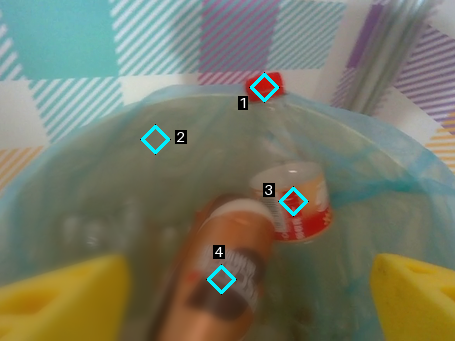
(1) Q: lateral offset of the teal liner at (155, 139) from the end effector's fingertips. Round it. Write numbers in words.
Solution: left by seven centimetres
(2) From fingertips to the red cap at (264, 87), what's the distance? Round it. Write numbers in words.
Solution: sixteen centimetres
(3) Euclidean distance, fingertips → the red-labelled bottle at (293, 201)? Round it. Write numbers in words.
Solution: fourteen centimetres
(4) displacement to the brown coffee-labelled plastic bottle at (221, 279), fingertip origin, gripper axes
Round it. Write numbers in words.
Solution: left by one centimetre / down by six centimetres / forward by five centimetres
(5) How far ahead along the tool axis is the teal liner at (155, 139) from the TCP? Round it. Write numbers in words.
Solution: fourteen centimetres
